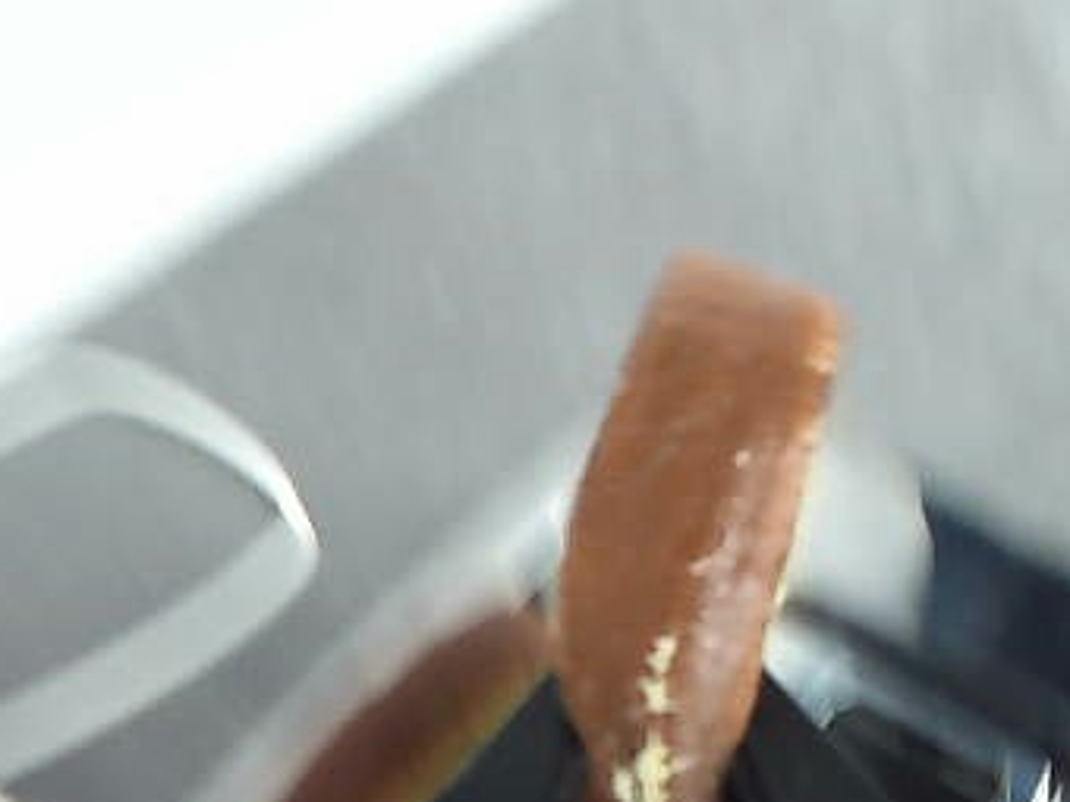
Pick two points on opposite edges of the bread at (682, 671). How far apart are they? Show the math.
Actual size ≈ 1.4 cm
Opposite edges: (555, 647), (756, 685)
Size in pixels = sqrt((756 - 555)^2 + (685 - 647)^2) = 205 px
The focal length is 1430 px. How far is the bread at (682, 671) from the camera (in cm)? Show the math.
Depth = focal length * actual size / size in pixels = 1430 * 1.4 / 205 = 9.8 cm
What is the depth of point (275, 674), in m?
0.51
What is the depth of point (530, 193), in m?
0.71
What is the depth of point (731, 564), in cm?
9.7
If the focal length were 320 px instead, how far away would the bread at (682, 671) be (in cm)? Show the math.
Depth = focal length * actual size / size in pixels = 320 * 1.4 / 205 = 2.2 cm
